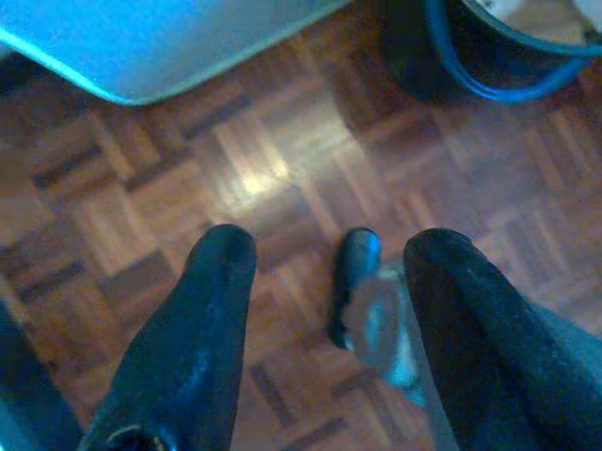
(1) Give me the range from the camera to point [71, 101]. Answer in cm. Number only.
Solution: 60.1
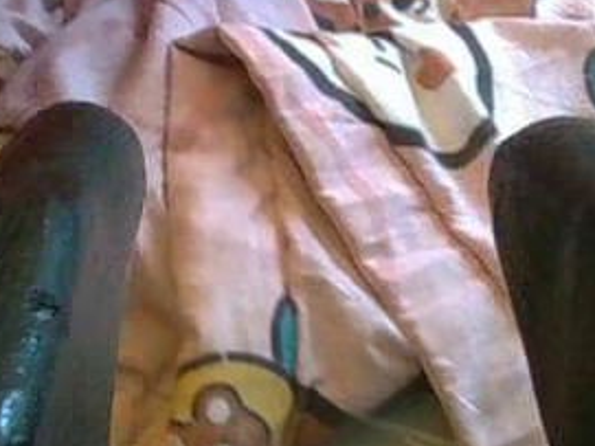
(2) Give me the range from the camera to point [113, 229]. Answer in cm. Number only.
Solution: 8.7
